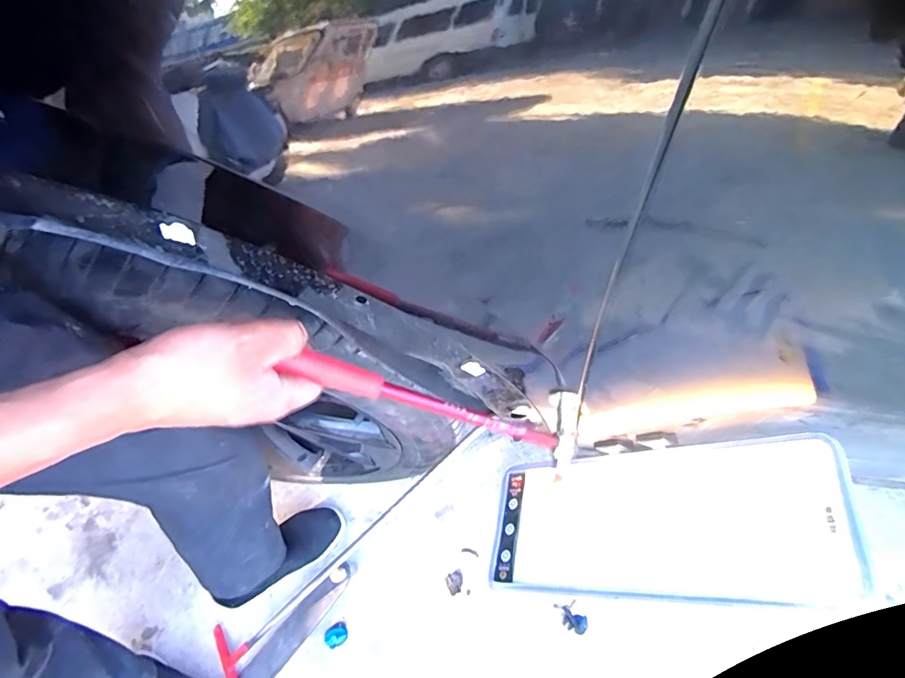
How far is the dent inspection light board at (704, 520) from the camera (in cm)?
58.2
